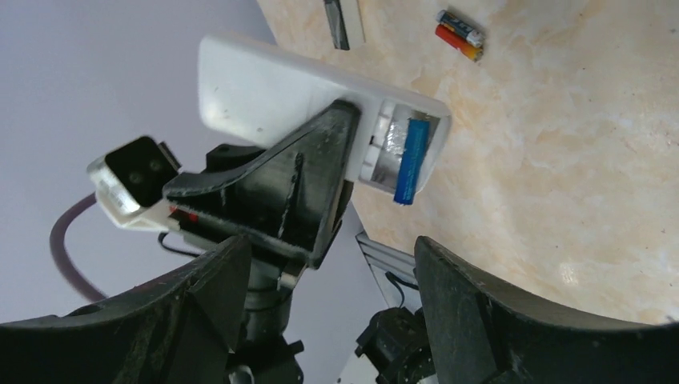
Compute the depth of the blue battery near <411, 159> in camera coordinates. (Unit: meters) 0.167 m
Compute the depth of the spot at <283, 75> in camera coordinates. (Unit: meters) 0.167 m
Compute the depth of the remote control near <280, 92> in camera coordinates. (Unit: meters) 0.172 m
Compute the depth of the spot at <554, 76> in camera coordinates. (Unit: meters) 0.224 m
Compute the depth of the spot at <604, 230> in camera coordinates. (Unit: meters) 0.248 m
Compute the depth of the spot at <350, 290> in camera coordinates. (Unit: meters) 0.749 m
Who's farther from the camera here, the spot at <526, 151> or the spot at <491, 185>? the spot at <491, 185>
How far into the scene is the spot at <350, 234>, counting from the camera? (Unit: meters) 0.744 m
